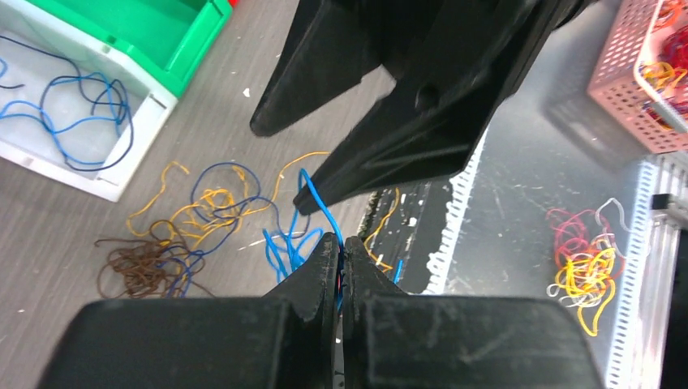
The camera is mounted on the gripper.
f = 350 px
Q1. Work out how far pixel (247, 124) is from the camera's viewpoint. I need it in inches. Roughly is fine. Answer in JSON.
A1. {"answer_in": 16}

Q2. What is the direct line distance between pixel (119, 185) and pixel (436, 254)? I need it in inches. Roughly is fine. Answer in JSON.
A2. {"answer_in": 15}

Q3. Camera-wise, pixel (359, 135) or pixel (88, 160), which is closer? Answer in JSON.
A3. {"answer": "pixel (359, 135)"}

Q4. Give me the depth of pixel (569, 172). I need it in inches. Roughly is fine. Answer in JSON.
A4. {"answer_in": 22}

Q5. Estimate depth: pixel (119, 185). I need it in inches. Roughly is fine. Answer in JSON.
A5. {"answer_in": 13}

